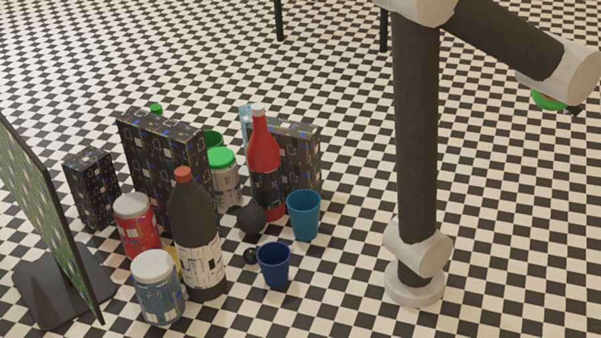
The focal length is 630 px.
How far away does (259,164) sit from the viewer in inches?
54.77

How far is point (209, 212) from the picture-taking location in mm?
1194

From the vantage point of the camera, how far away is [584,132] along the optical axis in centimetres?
171.6

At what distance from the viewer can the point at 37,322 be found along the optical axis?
1276 millimetres

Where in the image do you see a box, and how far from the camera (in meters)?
(92, 186), 1.432 meters

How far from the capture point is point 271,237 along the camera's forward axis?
57.17 inches

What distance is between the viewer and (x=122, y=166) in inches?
67.23

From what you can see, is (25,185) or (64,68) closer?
(25,185)

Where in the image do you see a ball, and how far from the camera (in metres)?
(250, 256), 1.360 metres

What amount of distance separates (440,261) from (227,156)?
561mm

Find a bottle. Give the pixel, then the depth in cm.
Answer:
[196,238], 120.1 cm

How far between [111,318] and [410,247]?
625 mm

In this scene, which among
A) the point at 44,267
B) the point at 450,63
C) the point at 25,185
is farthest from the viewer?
the point at 450,63

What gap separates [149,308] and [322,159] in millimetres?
648

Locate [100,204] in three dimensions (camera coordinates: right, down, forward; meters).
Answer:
(-0.469, 0.084, 1.469)

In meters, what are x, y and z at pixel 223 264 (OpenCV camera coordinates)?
(-0.161, 0.198, 1.300)

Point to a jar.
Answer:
(225, 176)

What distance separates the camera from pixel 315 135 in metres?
1.429

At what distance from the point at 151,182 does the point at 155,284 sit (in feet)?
0.936

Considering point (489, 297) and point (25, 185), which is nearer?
point (25, 185)

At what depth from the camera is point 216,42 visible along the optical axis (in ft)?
7.510
